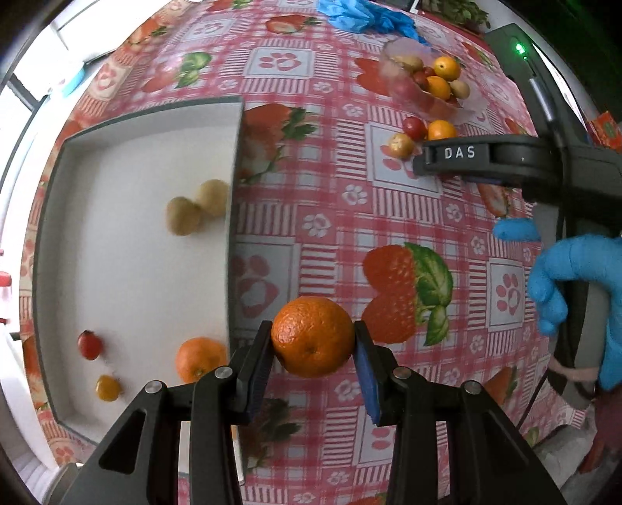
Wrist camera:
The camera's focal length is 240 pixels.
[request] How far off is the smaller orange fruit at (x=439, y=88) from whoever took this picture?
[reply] roughly 17.9 cm
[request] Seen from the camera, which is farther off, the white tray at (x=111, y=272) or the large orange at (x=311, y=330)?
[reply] the white tray
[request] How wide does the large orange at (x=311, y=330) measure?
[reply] roughly 3.6 cm
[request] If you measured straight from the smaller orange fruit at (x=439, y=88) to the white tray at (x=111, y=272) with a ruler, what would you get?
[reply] roughly 36.5 cm
